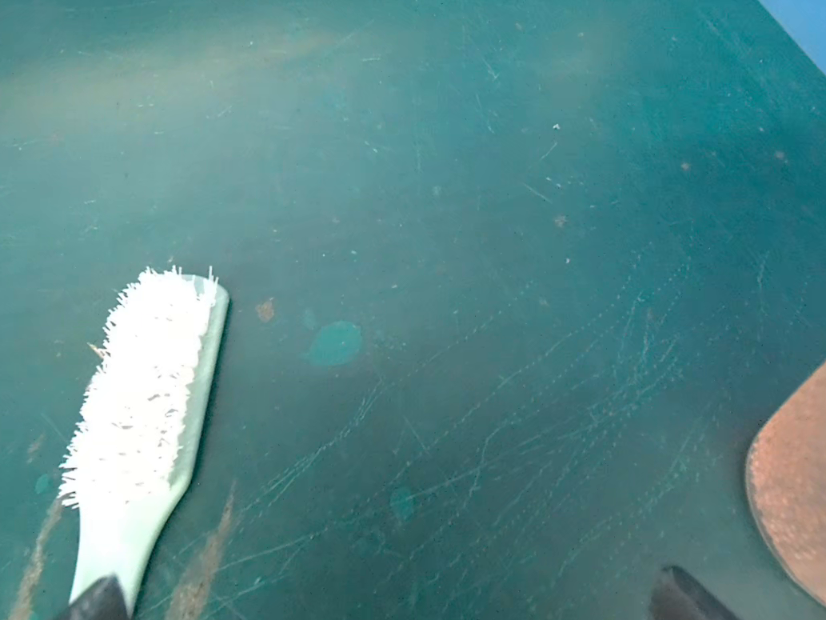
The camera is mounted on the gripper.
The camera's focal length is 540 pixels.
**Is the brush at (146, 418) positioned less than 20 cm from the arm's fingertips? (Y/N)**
Y.

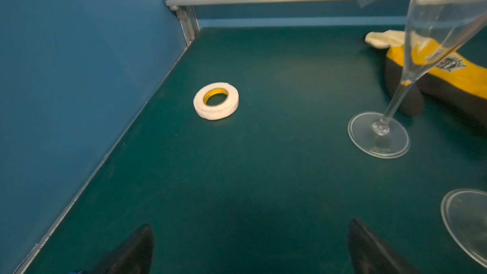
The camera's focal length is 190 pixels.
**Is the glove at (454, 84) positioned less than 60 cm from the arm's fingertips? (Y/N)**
Y.

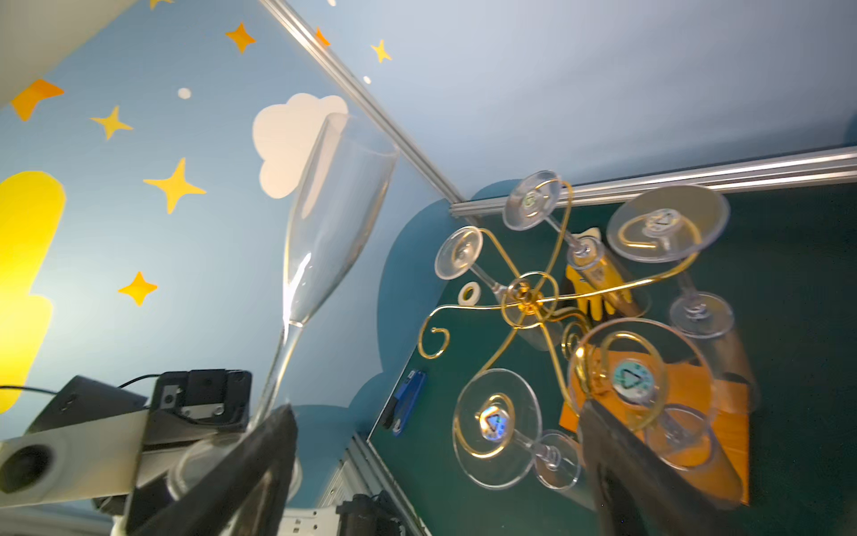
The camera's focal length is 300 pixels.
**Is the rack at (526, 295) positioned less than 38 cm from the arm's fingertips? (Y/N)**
Y.

